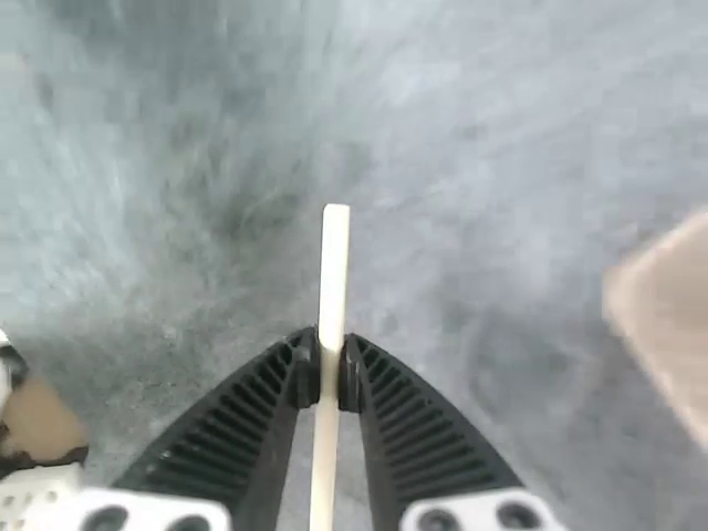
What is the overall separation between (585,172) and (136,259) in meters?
0.20

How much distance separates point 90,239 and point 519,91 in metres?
0.20

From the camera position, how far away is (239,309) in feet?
0.72

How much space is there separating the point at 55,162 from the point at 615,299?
0.25m

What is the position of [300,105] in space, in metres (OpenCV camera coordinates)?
(-0.021, -0.067, 0.218)

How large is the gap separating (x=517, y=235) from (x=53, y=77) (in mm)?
213

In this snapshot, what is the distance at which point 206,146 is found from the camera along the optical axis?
219mm

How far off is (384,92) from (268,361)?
0.473ft

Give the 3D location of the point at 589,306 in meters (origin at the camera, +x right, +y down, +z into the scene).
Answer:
(0.104, 0.020, 0.217)

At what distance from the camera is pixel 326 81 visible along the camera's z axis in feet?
0.71

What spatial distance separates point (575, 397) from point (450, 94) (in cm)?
14.1

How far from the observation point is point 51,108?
220 millimetres

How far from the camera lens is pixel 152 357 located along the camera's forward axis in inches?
8.63

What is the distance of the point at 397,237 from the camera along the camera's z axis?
218mm

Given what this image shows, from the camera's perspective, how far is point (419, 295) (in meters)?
0.22

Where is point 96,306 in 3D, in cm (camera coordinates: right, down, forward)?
(-11.0, 2.1, 22.0)

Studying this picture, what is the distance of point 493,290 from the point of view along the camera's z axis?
0.22m

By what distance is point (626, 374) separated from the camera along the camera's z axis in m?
0.22
